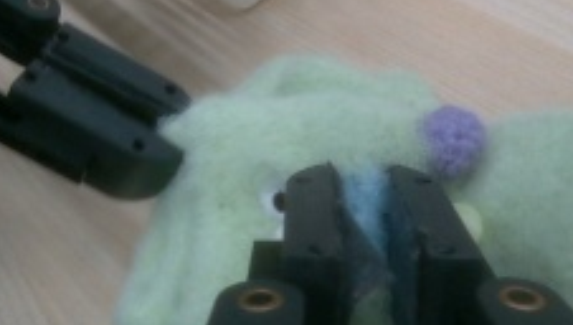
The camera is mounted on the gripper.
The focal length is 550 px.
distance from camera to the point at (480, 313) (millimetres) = 67
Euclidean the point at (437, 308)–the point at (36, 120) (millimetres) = 98
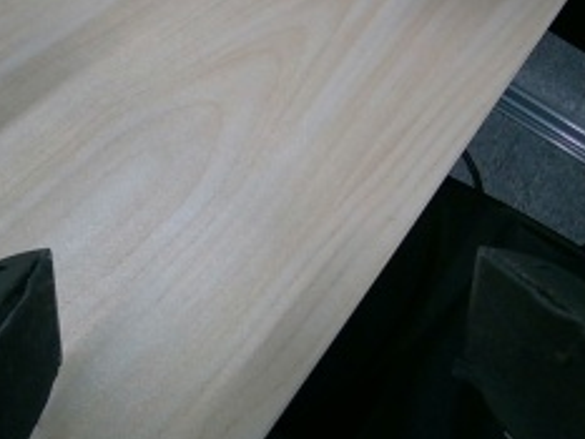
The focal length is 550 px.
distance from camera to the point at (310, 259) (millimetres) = 137
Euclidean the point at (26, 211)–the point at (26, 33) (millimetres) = 59
